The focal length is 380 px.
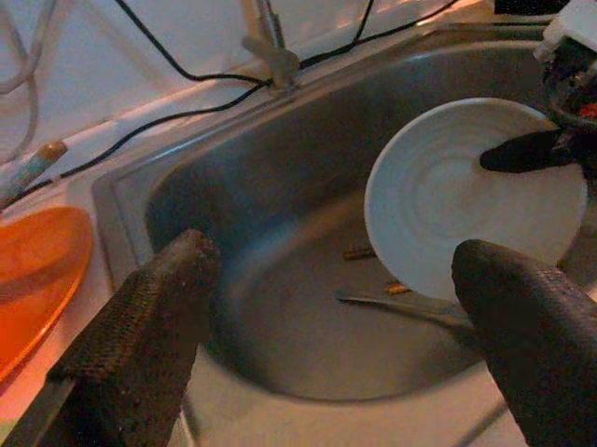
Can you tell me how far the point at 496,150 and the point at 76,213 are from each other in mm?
355

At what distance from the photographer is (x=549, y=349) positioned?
66 millimetres

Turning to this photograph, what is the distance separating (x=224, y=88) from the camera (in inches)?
19.26

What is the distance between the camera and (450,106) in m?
0.294

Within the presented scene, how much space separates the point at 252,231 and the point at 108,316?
1.387ft

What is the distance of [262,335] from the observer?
0.417m

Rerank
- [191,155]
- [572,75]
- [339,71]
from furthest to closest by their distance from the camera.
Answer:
[339,71]
[191,155]
[572,75]

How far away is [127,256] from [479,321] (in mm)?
261

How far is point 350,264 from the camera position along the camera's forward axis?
0.480 metres

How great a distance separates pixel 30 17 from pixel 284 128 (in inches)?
10.84

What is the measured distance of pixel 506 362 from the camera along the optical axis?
78 millimetres

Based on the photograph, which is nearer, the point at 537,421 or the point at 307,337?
the point at 537,421

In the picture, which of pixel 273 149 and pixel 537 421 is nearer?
pixel 537 421

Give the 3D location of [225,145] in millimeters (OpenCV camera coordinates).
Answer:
(-89, -91, 432)

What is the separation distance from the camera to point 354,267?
47.6 cm

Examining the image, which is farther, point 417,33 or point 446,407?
point 417,33

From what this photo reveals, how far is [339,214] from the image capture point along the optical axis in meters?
0.538

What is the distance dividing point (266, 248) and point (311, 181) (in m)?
0.109

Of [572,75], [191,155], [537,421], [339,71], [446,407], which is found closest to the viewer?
[537,421]

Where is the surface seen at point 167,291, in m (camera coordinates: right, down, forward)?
(-0.026, 0.013, 0.073)

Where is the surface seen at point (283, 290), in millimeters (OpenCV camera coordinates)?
(-25, 81, 470)

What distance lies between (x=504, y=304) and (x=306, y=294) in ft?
1.273

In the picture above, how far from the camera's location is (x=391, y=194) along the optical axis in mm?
327
